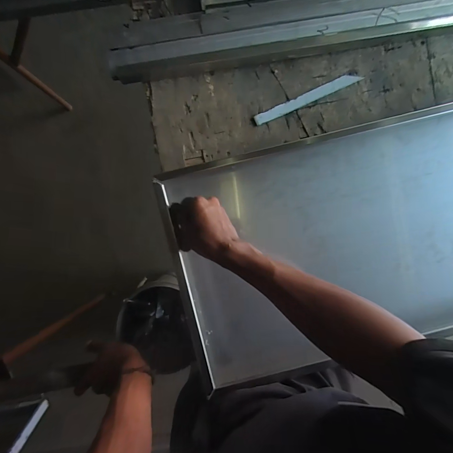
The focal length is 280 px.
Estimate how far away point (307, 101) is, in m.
0.53
